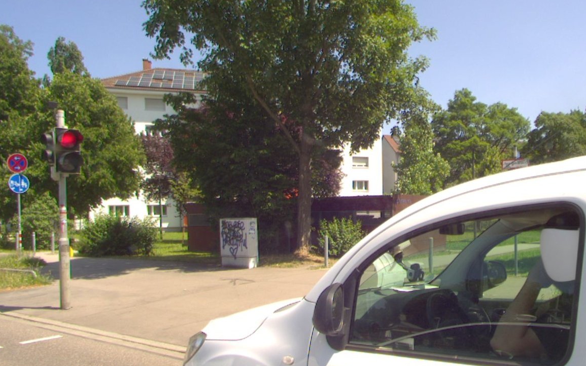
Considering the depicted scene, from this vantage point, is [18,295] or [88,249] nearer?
[18,295]

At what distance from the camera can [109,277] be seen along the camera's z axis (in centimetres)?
1290

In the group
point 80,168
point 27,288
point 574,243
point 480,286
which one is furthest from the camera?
point 27,288

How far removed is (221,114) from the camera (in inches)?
695

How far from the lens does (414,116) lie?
57.6 feet

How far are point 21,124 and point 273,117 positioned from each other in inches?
917

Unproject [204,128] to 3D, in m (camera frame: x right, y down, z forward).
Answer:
(-2.78, -1.68, 16.94)

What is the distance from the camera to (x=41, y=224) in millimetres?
27563

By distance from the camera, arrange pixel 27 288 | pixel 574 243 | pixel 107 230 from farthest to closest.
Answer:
pixel 107 230 → pixel 27 288 → pixel 574 243

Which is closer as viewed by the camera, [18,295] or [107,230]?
[18,295]

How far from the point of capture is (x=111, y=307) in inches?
354

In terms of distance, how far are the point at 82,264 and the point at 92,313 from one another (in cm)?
900

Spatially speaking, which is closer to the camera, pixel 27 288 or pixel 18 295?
pixel 18 295

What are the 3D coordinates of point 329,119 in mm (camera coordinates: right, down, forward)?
(1345, -2169, 18063)

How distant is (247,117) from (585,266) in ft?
56.3

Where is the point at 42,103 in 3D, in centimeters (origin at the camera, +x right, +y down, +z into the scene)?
(-1460, -441, 3230)

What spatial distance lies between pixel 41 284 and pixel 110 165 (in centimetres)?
2014

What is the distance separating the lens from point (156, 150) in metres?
38.0

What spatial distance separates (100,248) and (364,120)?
11679 millimetres

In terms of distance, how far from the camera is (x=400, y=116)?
18.9m

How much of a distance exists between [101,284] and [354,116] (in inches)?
344

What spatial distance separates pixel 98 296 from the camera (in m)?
10.3

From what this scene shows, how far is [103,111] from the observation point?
31.4 metres
